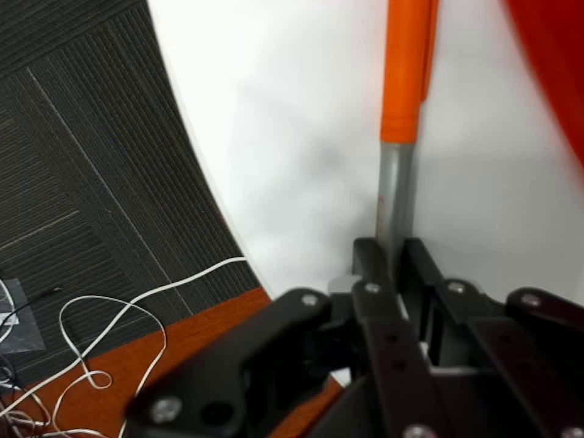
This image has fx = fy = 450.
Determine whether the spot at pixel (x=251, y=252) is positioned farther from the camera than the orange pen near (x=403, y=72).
yes
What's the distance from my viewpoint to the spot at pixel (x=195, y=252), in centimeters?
96.5 centimeters
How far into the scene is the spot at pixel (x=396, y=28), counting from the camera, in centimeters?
13.8 centimeters
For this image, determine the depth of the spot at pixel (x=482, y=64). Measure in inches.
6.1 inches
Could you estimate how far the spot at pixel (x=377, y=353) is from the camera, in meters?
0.092 meters
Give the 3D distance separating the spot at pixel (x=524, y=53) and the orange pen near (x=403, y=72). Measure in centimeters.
4.8 centimeters
